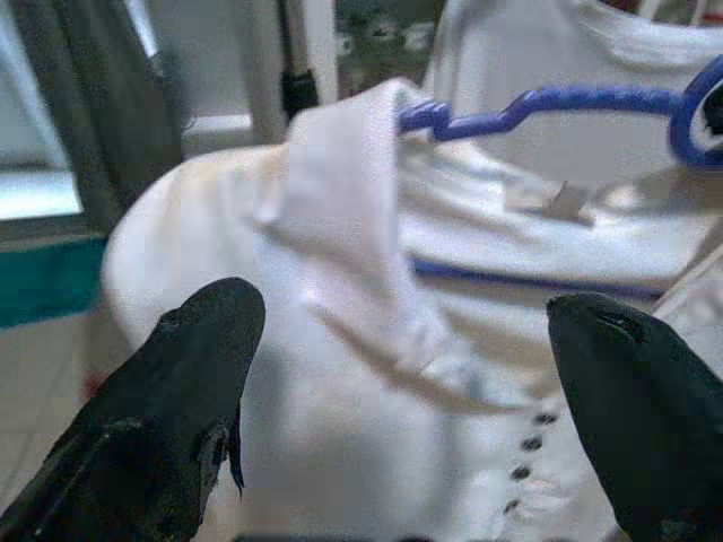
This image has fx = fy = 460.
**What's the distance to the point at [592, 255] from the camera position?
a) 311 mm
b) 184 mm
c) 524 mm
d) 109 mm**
b)

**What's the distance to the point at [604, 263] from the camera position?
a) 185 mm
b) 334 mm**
a)

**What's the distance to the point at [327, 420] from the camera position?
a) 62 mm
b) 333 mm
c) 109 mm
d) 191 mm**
d)

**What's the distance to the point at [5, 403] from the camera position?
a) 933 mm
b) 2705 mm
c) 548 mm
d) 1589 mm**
a)

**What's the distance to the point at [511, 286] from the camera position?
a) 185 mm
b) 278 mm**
a)

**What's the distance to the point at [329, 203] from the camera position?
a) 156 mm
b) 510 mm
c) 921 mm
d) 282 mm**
a)

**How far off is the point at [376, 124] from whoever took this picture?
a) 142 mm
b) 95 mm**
a)

